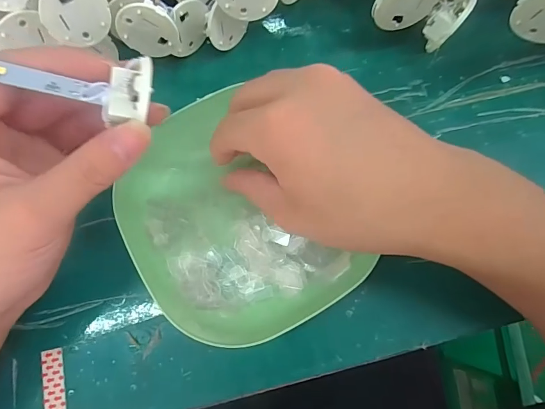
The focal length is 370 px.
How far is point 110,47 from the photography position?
0.788 ft

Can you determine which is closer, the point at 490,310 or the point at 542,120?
the point at 490,310

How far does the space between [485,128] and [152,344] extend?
25.9cm

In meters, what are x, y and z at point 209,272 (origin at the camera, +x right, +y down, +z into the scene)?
(-0.039, 0.041, 0.221)

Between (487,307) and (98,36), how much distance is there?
0.942ft

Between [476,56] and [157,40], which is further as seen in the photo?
[476,56]

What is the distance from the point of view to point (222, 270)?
0.223 m

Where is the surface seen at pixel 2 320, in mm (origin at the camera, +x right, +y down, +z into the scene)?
(-126, 54, 162)

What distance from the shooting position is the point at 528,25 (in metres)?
0.233

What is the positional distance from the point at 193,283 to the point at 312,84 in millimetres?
130

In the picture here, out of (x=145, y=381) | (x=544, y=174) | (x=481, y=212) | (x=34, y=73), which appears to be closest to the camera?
(x=34, y=73)

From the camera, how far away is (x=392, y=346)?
0.224m

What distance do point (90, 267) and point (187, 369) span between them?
0.088 metres

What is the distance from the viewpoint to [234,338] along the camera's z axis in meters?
0.200

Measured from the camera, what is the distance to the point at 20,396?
0.667ft

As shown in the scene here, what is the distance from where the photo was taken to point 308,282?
0.721ft

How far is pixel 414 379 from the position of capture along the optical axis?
1.444 feet

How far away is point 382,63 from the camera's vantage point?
273mm

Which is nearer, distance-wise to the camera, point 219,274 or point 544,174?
point 219,274

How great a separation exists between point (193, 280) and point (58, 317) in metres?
0.087

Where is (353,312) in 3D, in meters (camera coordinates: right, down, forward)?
(0.048, 0.064, 0.228)

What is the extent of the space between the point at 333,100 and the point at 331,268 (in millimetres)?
101

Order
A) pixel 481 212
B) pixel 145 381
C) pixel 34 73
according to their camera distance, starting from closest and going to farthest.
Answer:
pixel 34 73
pixel 481 212
pixel 145 381
